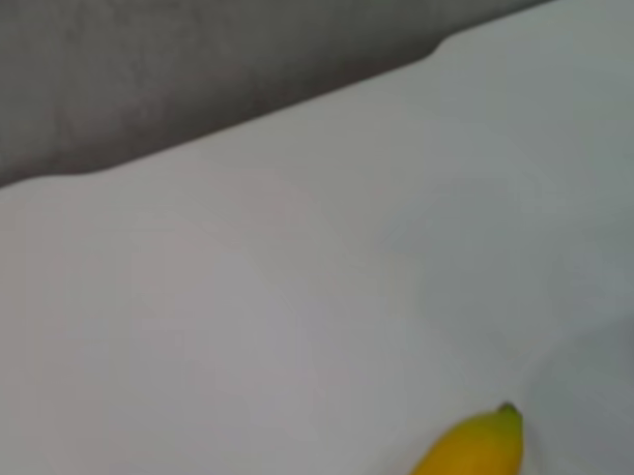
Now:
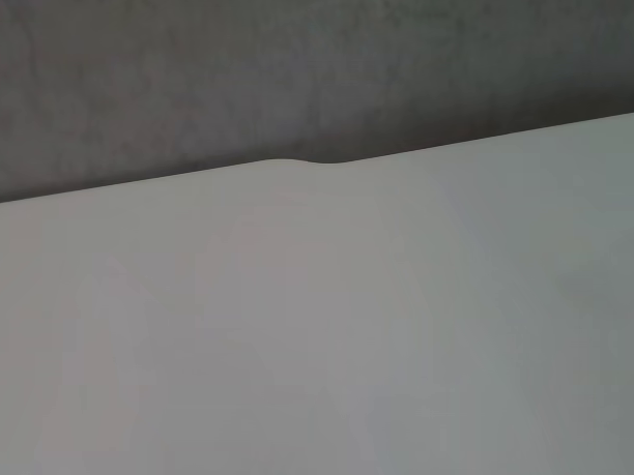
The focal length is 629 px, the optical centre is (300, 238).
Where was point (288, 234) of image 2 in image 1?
[46, 261]
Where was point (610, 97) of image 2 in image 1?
[367, 59]
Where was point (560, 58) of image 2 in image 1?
[308, 29]
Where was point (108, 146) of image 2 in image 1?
out of view
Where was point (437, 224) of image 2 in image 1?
[203, 219]
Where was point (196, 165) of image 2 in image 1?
out of view
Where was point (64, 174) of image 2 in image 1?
out of view
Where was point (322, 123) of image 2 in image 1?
[77, 133]
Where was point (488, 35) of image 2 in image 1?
[227, 17]
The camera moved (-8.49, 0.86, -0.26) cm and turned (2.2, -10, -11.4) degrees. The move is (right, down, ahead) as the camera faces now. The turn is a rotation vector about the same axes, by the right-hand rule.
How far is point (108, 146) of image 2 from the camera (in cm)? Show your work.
Same point in image 1: out of view, so can't triangulate
Estimated depth ≈ 48.8 cm
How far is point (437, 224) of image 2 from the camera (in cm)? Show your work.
Same point in image 1: (203, 219)
Lens distortion: small
Corrected for the turn = (203, 219) rotated by (-2.2, 10, 11.4) degrees = (316, 235)
Disparity in x = 316 - 437 = -121 px
Pixels from centre = 316 - 300 = 16 px
Depth = (focal length * move right - pixels from centre * move ahead) / disparity = (629 * (-8.49) - 16 * (-0.26)) / (-121) = (-5340.21 - (-4.16)) / (-121) = -5336.05 / (-121) = 44.1 cm
